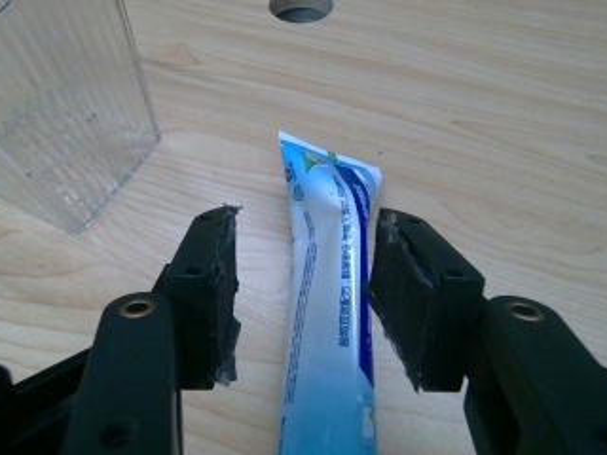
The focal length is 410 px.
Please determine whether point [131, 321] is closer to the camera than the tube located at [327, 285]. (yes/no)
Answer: yes
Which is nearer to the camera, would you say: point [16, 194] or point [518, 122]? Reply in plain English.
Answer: It looks like point [16, 194] is nearer.
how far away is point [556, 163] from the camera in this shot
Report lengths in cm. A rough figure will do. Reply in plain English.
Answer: It's roughly 24 centimetres from the lens.
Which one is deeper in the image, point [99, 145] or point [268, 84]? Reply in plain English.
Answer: Farther: point [268, 84]
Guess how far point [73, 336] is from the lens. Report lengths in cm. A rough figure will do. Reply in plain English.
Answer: It's roughly 18 centimetres from the lens.
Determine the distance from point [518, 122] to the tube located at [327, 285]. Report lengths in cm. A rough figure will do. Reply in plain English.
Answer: It comes to 18 centimetres.
